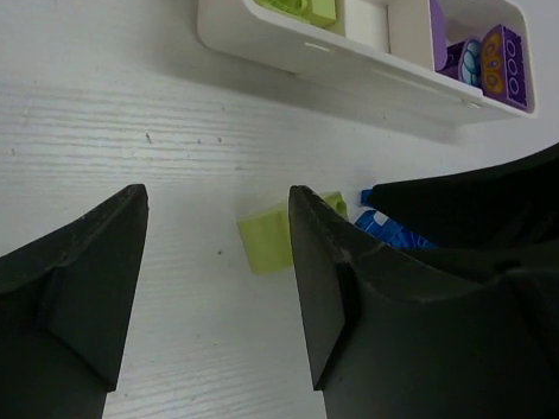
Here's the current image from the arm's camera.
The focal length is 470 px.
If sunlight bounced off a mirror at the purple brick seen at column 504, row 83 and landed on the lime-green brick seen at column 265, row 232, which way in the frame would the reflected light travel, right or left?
left
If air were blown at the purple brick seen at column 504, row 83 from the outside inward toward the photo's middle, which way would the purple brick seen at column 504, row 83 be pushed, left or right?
left
